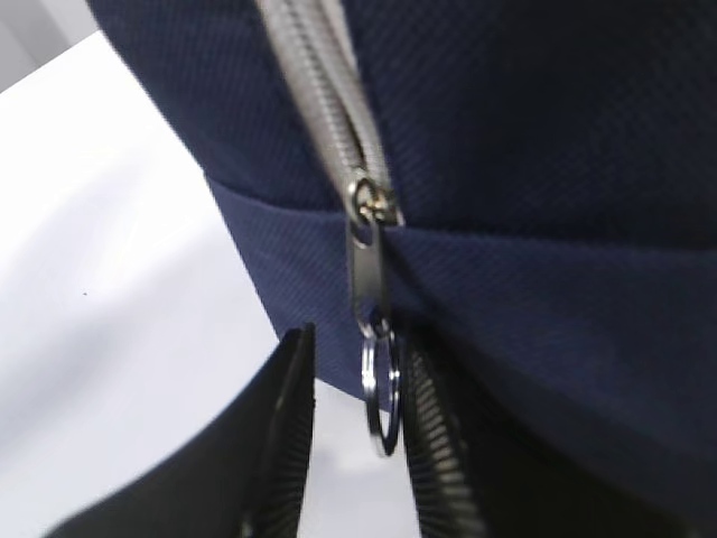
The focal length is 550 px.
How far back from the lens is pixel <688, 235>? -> It's roughly 0.076 meters from the lens.
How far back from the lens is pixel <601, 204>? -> It's roughly 0.078 meters from the lens.
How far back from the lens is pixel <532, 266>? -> It's roughly 0.089 meters from the lens.
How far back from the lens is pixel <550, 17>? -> It's roughly 0.061 meters from the lens.
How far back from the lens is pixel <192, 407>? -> It's roughly 0.202 meters from the lens.
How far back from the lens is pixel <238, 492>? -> It's roughly 0.064 meters from the lens.
